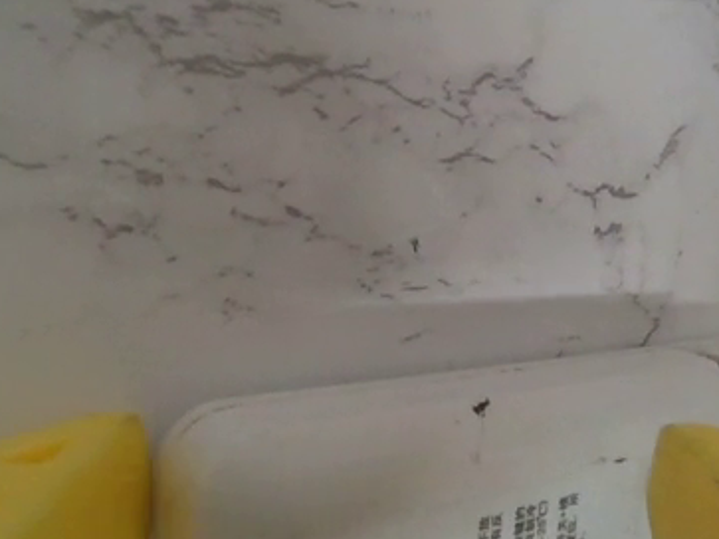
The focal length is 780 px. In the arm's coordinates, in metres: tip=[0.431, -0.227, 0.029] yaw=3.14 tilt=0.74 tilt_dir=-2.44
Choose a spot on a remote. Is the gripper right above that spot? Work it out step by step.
Remote: pixel (359, 530)
Going straight down, the gripper lands at: (403, 460)
Offset right in the image ≈ -0.006 m
Offset up in the image ≈ -0.007 m
Image right, in the arm's axes = (cos(yaw), sin(yaw)) = (cos(3.14), sin(3.14)) = (-1.000, 0.002)
Image up, in the arm's axes = (-sin(yaw), cos(yaw)) = (-0.002, -1.000)
Move = offset right × image right + offset up × image up = -0.006 × (-1.000, 0.002) + (-0.007) × (-0.002, -1.000) = (0.006, 0.007) m
Target = tip + move = (0.431, -0.227) + (0.006, 0.007) = (0.437, -0.220) m
Distance to move = √(0.006² + 0.007²) = 0.009 m
Lined up (within 0.02 m)? 0.009 < 0.02, so yes
